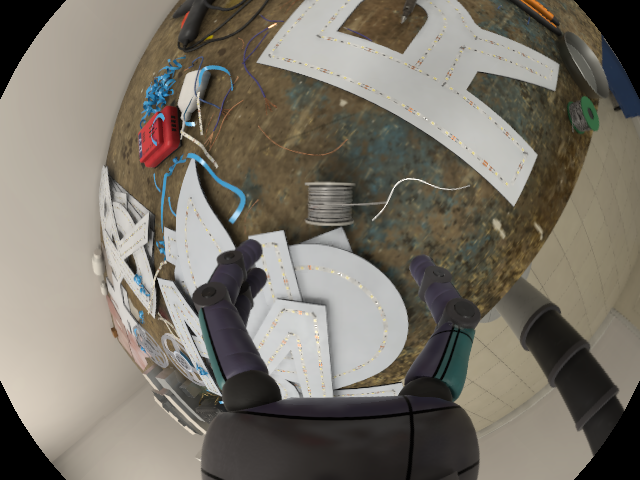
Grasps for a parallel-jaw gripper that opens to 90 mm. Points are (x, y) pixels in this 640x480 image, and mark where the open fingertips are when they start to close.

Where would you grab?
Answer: [[302, 201], [364, 202]]

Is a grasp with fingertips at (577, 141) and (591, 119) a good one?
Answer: Yes

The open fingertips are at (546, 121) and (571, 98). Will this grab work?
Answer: No

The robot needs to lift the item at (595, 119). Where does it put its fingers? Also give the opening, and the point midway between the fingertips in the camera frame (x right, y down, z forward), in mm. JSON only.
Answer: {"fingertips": [[569, 93], [586, 140]], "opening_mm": 66, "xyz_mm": [337, -160, 79]}

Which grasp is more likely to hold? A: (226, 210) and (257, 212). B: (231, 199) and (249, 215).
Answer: B

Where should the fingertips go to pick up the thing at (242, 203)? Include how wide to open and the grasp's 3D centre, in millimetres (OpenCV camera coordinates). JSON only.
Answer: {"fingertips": [[229, 198], [253, 225]], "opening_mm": 50, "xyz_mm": [-98, -36, 246]}

